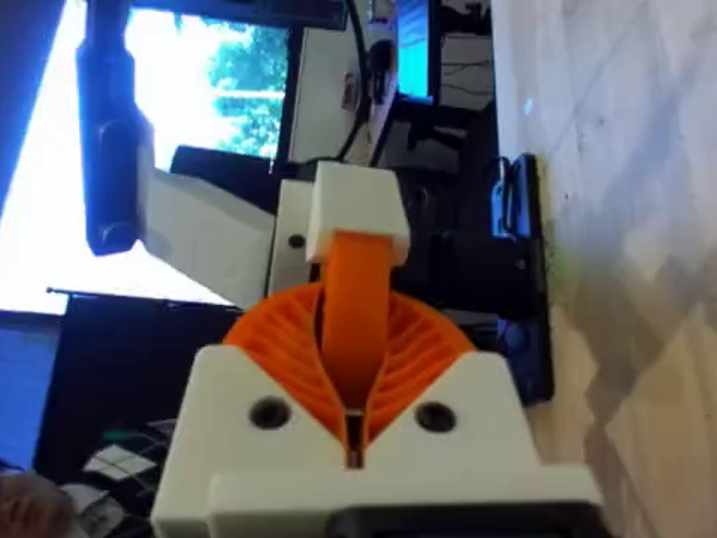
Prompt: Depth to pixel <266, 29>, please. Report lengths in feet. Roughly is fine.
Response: 10

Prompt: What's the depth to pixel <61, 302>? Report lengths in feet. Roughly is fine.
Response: 7

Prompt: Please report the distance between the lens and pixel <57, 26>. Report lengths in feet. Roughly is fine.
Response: 9

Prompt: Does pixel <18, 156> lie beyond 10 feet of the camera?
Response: No.

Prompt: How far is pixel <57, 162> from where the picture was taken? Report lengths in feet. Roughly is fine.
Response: 8

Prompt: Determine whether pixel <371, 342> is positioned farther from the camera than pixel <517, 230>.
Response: No.

